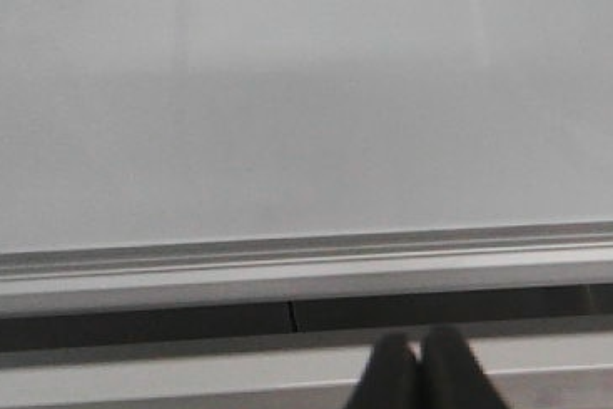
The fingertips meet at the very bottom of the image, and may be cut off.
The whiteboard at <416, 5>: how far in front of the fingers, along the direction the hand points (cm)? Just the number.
14.1

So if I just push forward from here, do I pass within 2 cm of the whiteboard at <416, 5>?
no

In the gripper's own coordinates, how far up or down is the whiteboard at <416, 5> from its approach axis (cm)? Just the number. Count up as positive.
3.2

